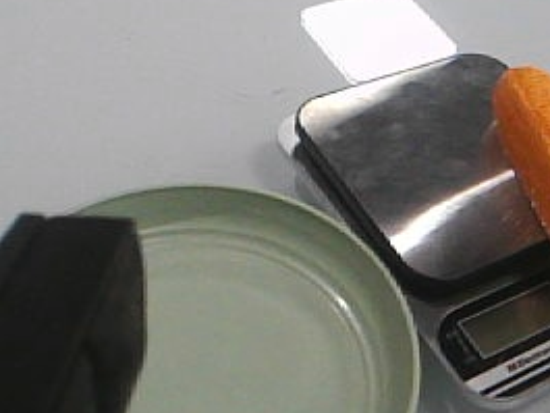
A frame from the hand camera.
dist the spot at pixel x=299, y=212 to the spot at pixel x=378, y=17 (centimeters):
22.6
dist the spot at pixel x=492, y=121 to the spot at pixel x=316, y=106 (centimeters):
9.6
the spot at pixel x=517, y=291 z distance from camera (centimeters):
47.7
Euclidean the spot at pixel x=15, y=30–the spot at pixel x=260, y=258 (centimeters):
25.4
